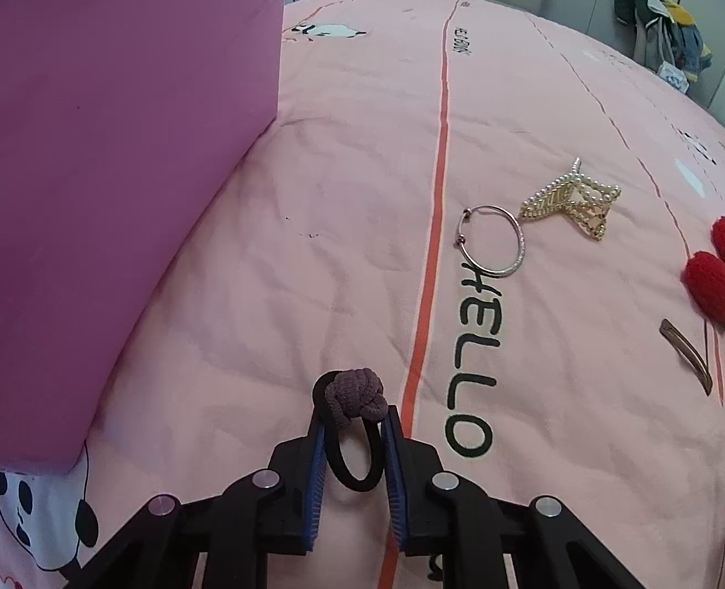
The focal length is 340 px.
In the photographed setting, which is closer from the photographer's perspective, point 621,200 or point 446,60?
point 621,200

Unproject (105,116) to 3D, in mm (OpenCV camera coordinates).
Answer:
(-86, -64, 79)

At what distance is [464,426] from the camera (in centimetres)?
13.1

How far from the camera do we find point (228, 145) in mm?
185

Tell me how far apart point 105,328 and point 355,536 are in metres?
0.134

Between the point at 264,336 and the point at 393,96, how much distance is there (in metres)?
0.245

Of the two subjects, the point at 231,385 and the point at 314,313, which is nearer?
the point at 231,385

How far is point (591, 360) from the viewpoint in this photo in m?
0.149

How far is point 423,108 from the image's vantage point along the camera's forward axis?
263 mm

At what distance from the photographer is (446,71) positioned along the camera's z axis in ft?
1.066

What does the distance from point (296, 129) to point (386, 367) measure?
0.627ft

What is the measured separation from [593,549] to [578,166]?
0.270m

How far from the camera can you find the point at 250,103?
191mm

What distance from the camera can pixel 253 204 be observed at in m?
0.189

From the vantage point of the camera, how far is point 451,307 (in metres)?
0.162

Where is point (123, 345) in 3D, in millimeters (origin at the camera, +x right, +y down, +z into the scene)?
(-114, 22, 132)

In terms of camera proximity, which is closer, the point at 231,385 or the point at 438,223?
the point at 231,385

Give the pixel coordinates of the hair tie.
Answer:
[353,408]
